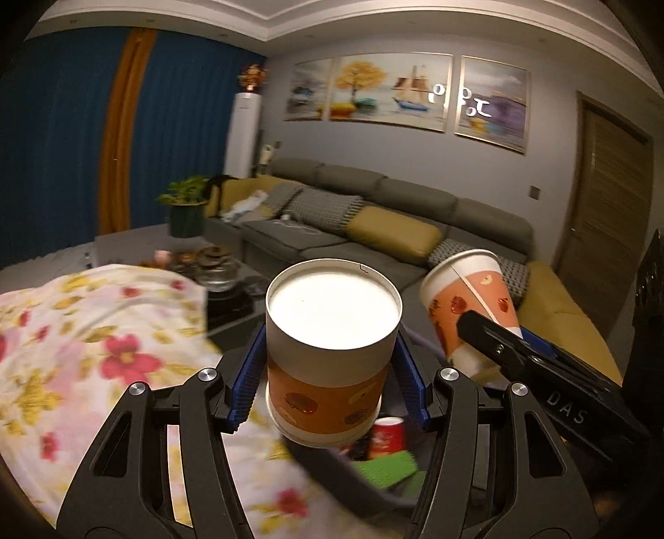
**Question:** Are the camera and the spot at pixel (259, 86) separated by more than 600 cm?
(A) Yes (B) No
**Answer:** B

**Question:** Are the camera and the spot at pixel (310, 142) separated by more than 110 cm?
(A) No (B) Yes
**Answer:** B

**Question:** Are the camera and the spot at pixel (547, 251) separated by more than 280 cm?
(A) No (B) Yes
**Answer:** A

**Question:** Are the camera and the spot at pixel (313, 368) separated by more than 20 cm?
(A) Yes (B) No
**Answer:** B

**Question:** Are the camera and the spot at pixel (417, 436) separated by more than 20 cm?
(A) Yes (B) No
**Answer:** A

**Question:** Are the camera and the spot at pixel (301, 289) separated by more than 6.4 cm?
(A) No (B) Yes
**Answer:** B

